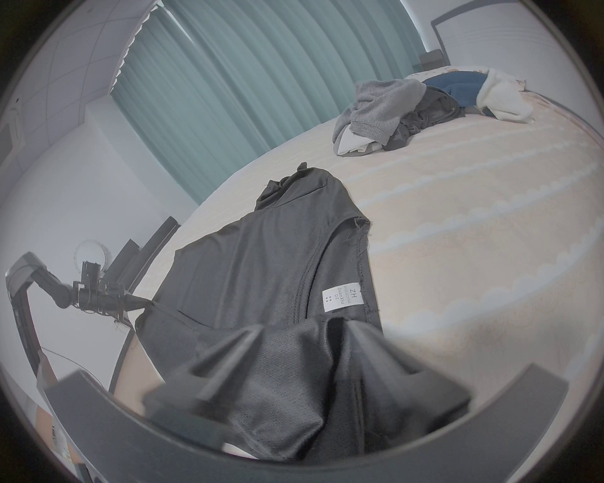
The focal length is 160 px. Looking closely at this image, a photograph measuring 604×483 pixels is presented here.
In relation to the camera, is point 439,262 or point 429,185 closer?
point 439,262

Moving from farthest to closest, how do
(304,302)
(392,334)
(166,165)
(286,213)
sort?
1. (166,165)
2. (286,213)
3. (304,302)
4. (392,334)

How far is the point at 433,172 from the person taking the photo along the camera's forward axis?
6.50 inches

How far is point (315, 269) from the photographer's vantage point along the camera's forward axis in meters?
0.157

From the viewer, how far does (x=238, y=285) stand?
0.677ft

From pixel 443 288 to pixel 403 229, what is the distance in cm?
6.8

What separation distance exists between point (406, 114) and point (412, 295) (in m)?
0.356

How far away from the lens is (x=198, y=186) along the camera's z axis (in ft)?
6.712

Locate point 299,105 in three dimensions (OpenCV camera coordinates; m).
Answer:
(-0.019, -1.130, 1.110)

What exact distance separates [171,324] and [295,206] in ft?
1.003

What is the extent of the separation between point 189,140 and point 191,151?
14.2cm

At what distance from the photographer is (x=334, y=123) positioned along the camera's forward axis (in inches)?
29.01

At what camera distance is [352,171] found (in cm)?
26.8

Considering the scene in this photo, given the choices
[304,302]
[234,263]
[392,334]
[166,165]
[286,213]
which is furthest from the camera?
[166,165]

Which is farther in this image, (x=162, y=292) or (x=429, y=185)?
(x=162, y=292)

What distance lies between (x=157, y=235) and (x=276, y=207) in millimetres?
2438

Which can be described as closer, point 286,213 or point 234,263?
point 234,263

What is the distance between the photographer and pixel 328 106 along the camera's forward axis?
1075 mm

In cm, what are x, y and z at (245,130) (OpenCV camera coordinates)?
(-54.8, -109.2, 136.6)

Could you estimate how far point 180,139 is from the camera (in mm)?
1500

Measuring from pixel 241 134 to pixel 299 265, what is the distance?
1760 millimetres

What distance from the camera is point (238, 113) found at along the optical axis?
1.236 meters

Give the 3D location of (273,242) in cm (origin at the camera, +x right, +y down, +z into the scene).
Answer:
(-4.0, 0.2, 23.3)
